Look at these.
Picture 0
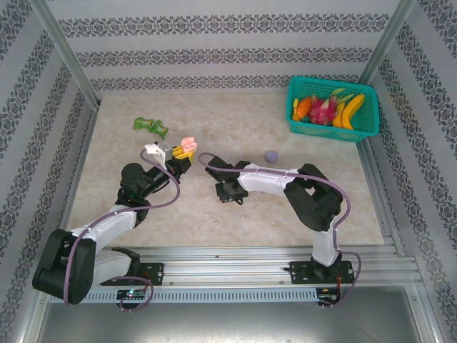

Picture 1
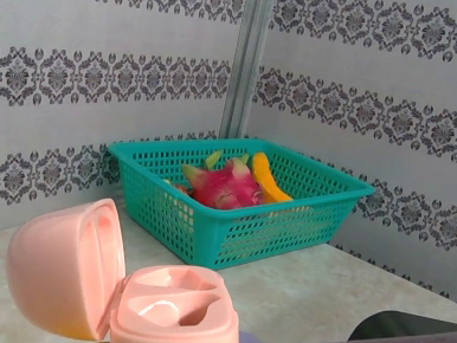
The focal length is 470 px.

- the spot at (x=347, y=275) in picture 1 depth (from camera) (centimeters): 68.2
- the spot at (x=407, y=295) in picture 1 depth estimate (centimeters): 65.7
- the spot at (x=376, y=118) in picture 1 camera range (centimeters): 79.2
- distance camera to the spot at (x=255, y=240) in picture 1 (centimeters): 62.0
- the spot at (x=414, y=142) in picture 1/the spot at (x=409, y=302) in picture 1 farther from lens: spot at (x=414, y=142) in picture 1
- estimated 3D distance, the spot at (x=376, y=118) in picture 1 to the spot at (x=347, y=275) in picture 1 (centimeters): 26.5
